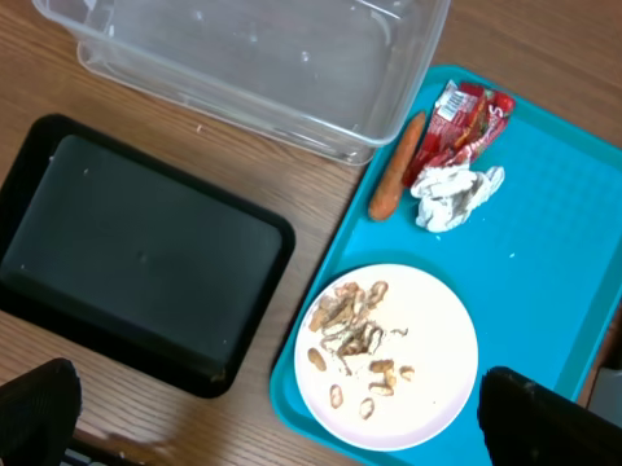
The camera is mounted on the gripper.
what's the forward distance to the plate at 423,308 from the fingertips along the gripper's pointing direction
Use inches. The plate at 423,308 is 11 inches ahead.
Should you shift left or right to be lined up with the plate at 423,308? Right for the plate at 423,308.
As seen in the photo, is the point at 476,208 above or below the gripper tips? The point at 476,208 appears above the gripper tips in the photo.
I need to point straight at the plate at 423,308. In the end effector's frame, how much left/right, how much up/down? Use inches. The gripper should go 6 inches to the right and 7 inches down.
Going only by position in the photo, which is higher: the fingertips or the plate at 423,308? The plate at 423,308 is higher in the photo.
